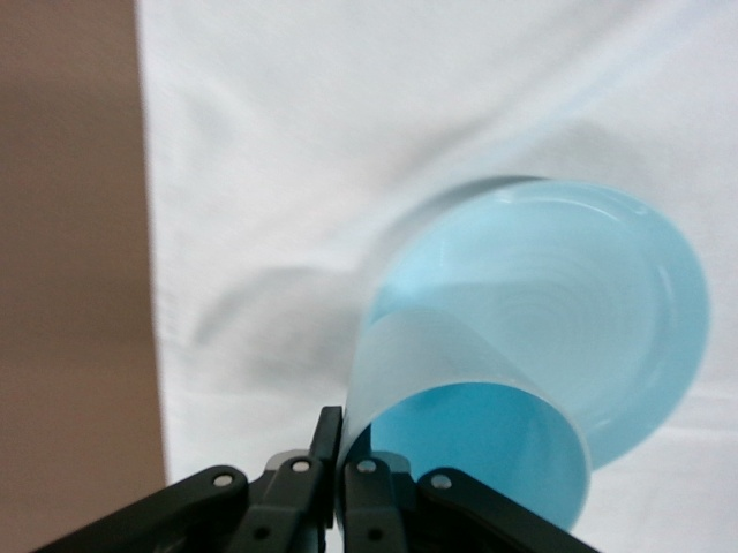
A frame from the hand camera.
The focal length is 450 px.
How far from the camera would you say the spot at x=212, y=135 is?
21.2 centimeters

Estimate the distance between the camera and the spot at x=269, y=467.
12.6 centimeters

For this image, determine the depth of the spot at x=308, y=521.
10.1 centimeters

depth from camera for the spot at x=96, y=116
20.9 centimeters

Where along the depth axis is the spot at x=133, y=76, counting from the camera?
20.3 centimeters

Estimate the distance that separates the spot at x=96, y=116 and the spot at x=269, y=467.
18.4 centimeters

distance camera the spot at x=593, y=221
22.9 centimeters

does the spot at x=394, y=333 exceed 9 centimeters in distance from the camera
yes

